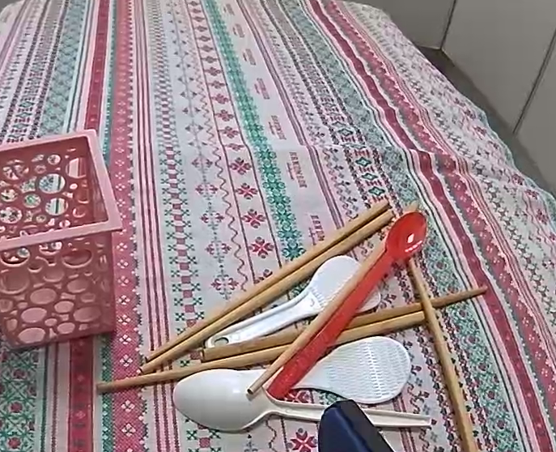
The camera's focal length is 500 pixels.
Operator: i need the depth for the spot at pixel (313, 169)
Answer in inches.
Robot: 17.0 inches, roughly.
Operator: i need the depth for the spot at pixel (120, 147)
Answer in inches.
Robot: 15.8 inches, roughly.
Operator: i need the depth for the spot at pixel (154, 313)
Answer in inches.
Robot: 12.0 inches, roughly.
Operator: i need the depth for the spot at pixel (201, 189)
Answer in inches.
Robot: 15.3 inches, roughly.
